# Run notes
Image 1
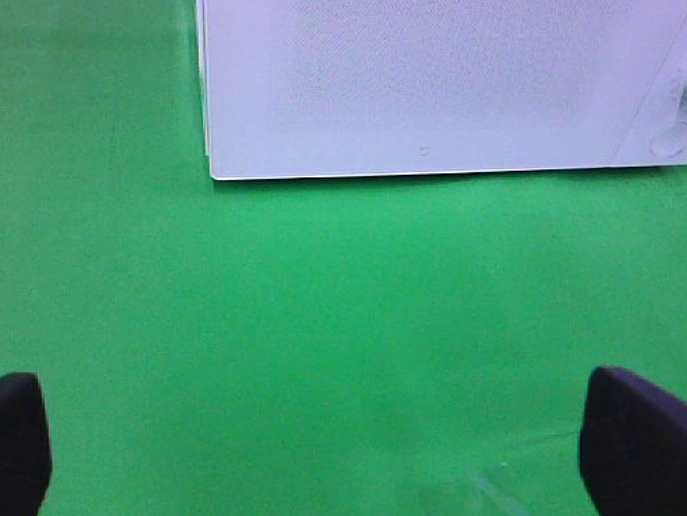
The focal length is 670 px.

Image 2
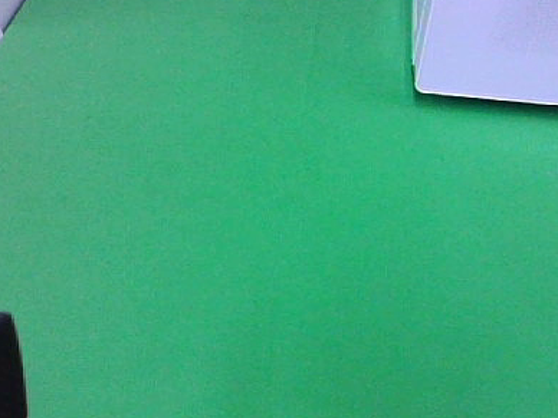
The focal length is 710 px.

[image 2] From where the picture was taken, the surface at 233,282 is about 0.43 m away.
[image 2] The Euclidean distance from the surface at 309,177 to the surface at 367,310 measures 0.11 m.
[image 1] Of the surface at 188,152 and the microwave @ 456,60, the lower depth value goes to the microwave @ 456,60.
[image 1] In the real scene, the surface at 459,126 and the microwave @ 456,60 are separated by 0.06 m, point to point.
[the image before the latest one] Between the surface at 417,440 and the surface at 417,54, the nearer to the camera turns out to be the surface at 417,440.
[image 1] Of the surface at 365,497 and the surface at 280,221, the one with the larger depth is the surface at 280,221.
